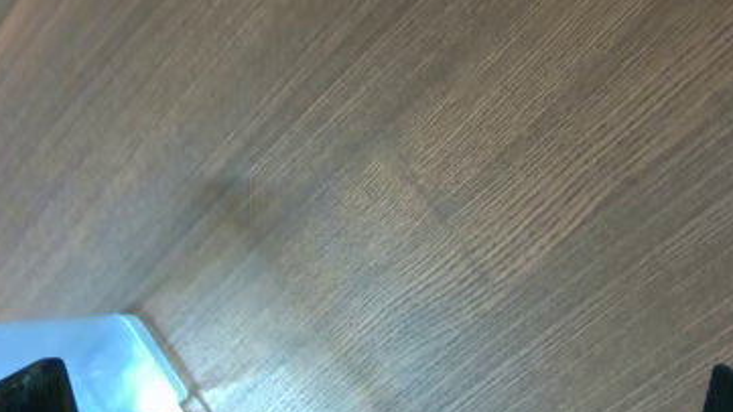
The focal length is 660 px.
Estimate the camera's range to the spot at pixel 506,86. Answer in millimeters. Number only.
327
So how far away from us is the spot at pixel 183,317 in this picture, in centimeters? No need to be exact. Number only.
42
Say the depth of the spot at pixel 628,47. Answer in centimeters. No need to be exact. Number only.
30
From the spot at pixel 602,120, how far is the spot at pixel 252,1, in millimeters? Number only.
219
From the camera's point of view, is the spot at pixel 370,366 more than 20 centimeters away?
yes
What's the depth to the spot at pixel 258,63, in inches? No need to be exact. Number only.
15
